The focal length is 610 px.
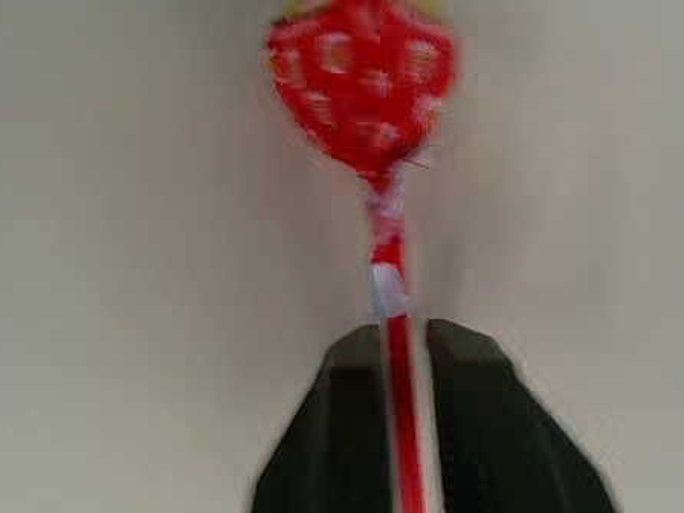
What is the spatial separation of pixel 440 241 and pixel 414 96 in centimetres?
2.7

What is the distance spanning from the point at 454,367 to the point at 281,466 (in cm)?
2.4

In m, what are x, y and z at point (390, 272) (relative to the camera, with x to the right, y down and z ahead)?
(0.008, 0.003, 0.094)

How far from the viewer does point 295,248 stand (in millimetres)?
104

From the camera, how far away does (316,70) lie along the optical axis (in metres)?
0.087

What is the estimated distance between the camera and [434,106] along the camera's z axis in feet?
0.292

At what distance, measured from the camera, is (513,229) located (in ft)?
0.345

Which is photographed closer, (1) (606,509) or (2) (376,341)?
(1) (606,509)

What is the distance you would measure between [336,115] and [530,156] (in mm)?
37

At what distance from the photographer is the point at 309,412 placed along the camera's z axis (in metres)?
0.073

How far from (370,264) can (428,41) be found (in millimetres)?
34

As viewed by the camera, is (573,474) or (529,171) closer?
(573,474)

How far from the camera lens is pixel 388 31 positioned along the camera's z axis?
0.276ft

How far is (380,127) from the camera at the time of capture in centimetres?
8.8

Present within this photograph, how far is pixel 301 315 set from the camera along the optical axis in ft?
0.338

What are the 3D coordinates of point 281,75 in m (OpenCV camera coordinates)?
(-0.009, -0.026, 0.091)

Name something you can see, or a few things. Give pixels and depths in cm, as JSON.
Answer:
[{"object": "red lollipop", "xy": [361, 72], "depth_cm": 8.6}]
